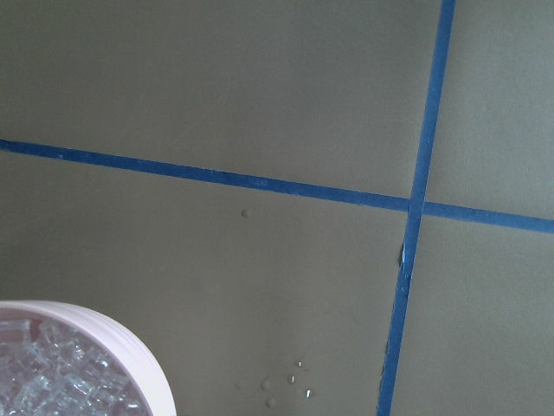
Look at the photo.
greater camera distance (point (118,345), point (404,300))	point (404,300)
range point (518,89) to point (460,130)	5.3 centimeters
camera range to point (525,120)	30.3 centimeters
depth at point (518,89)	30.3 centimeters
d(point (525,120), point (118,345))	32.5 centimeters
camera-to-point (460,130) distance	30.6 centimeters
